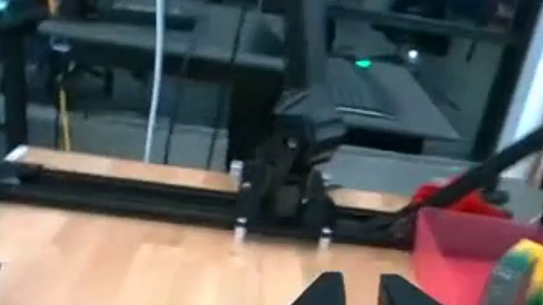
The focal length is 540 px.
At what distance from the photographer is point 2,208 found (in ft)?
2.186

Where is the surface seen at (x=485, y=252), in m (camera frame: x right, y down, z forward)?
(0.286, 0.134, 0.690)

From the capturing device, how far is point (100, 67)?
107.1 cm

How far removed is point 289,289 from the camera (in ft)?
1.931

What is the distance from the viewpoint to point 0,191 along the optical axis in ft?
2.232

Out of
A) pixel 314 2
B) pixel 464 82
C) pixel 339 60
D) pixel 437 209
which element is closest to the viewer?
pixel 314 2

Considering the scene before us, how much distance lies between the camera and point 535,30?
11.027 ft

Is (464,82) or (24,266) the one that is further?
(464,82)

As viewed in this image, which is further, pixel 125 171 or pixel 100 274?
pixel 125 171

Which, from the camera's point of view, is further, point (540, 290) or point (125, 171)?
point (125, 171)

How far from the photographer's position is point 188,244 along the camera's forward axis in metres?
0.648

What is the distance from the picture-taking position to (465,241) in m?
0.683

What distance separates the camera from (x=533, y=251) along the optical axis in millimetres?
567

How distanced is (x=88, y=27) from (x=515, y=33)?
3.098 meters

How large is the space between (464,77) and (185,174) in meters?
3.138

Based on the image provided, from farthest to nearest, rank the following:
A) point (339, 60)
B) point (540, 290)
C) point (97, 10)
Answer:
point (339, 60) → point (97, 10) → point (540, 290)

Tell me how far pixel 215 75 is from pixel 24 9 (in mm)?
1590

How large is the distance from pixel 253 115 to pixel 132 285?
0.549m

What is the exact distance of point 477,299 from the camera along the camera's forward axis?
2.018ft

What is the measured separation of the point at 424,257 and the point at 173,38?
65.8 cm

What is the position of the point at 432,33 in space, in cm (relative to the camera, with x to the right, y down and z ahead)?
(105.9, -77.2, 353.7)

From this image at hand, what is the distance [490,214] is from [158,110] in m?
0.614

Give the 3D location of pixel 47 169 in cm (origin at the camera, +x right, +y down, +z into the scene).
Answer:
(-30.0, 2.5, 74.5)
